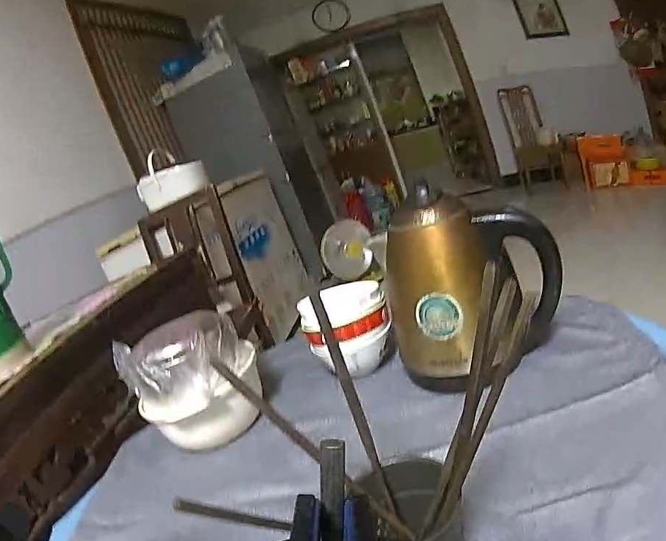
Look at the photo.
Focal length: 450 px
the spot at pixel (x=407, y=87) depth value	4.67 meters
far object the spot at pixel (x=177, y=231) vs the spot at pixel (x=265, y=215)	The spot at pixel (x=265, y=215)
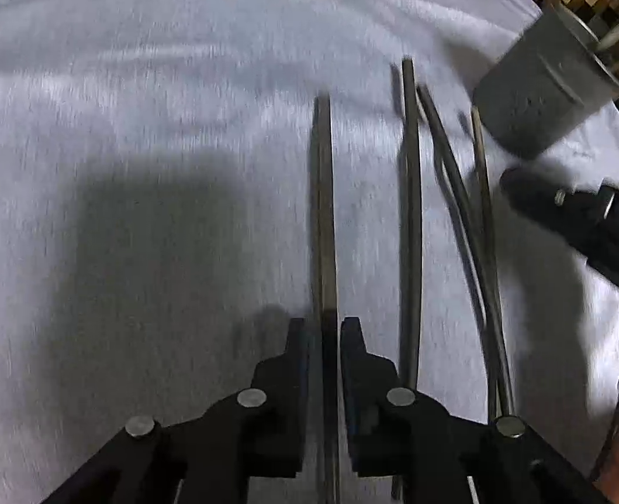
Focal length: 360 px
the spot at pixel (x=366, y=237) depth value	0.17 meters
far object the spot at pixel (x=222, y=246) vs the spot at pixel (x=595, y=380)	The spot at pixel (x=595, y=380)
